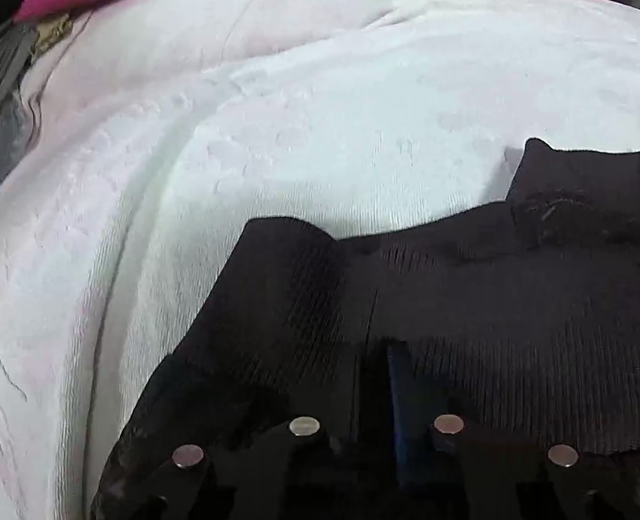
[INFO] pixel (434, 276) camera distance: 0.144 m
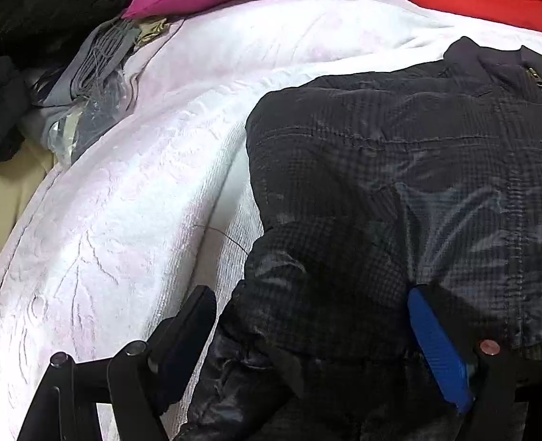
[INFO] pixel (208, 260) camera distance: 0.170 m
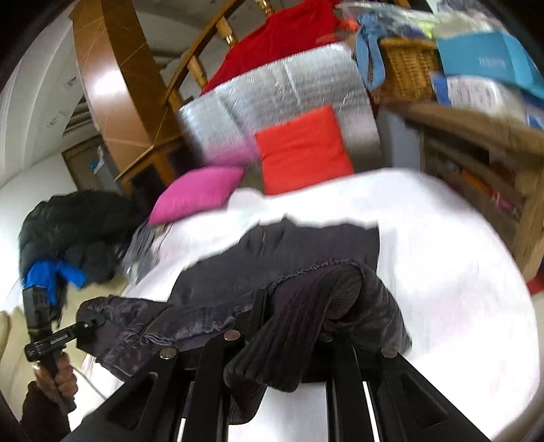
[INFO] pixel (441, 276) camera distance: 0.268 m
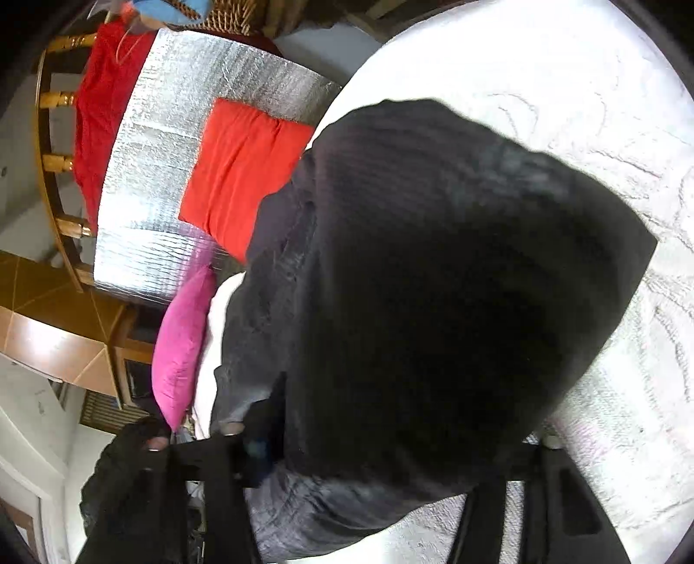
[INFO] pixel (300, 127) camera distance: 0.513 m
